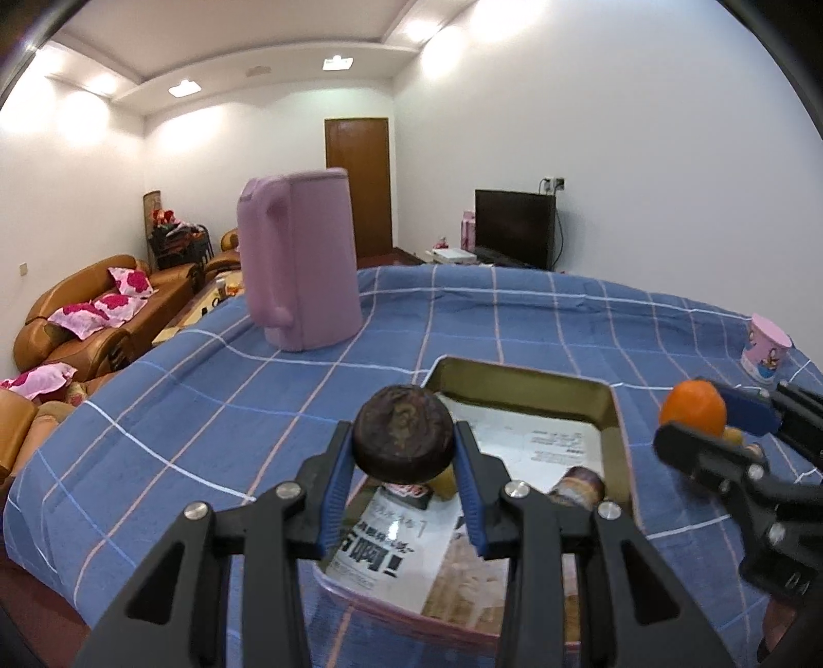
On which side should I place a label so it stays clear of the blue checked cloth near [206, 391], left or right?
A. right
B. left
A. right
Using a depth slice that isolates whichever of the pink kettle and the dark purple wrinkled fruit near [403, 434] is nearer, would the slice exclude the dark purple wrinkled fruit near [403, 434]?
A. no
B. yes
A. no
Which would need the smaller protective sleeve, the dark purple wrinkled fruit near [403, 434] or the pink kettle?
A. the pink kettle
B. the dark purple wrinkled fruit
B. the dark purple wrinkled fruit
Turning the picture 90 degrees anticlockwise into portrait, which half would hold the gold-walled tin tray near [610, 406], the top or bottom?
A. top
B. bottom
A. top
